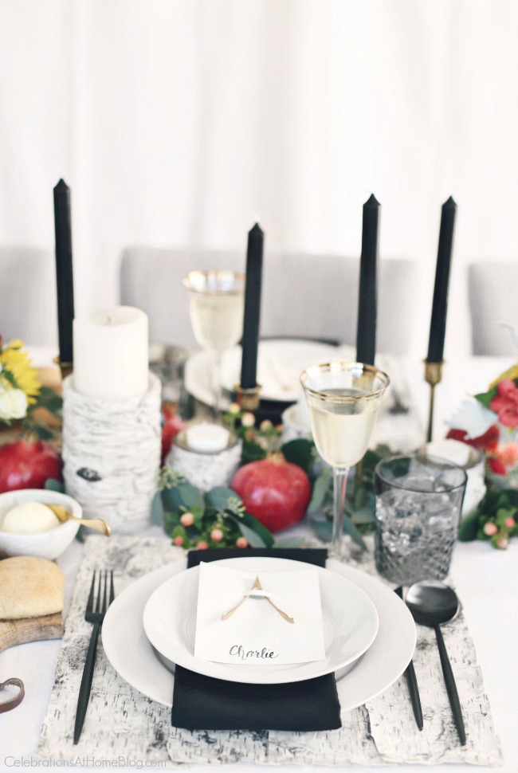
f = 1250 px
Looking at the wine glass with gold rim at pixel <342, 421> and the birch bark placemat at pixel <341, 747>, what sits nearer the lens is the birch bark placemat.
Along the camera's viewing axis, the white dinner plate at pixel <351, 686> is 109 cm out.
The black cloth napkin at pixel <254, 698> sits 107 cm from the camera.
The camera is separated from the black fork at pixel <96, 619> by 118 cm.
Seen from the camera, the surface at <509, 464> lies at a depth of 137 cm.
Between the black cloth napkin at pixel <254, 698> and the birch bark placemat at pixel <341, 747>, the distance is 8 cm.
